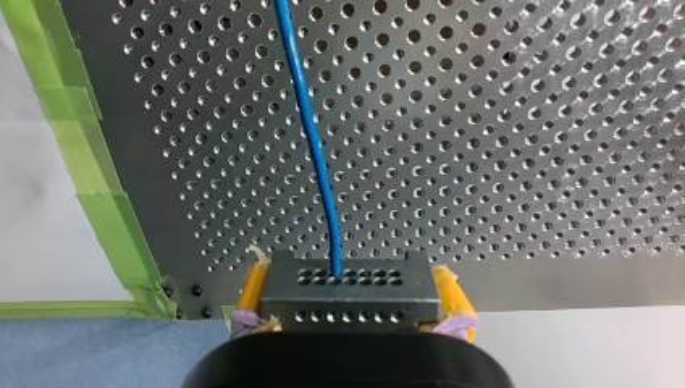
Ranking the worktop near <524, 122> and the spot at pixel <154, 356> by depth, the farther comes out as the spot at pixel <154, 356>.
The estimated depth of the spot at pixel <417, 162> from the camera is 36.3 cm.
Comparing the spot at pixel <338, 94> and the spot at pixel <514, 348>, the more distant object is the spot at pixel <514, 348>.
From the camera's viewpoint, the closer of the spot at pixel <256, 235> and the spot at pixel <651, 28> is the spot at pixel <651, 28>.
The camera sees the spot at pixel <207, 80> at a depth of 33.3 cm.
